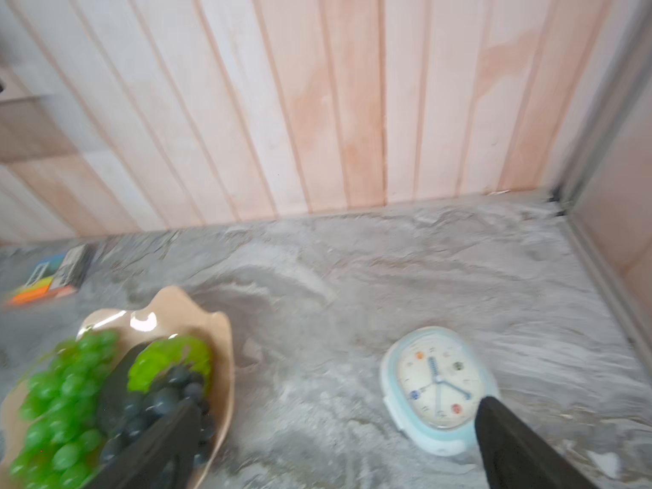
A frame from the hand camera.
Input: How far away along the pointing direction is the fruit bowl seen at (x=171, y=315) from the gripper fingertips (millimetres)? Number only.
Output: 230
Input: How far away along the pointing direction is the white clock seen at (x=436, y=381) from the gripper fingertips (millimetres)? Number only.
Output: 135
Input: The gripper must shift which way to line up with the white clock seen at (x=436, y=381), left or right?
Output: right
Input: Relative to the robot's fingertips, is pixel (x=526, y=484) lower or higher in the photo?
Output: lower
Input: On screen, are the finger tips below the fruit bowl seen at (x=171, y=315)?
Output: yes
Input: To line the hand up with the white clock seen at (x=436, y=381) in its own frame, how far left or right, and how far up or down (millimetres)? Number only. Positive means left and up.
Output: (-93, -141)
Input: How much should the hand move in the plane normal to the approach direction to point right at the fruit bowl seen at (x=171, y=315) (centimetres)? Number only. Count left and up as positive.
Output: (+21.6, -14.3)
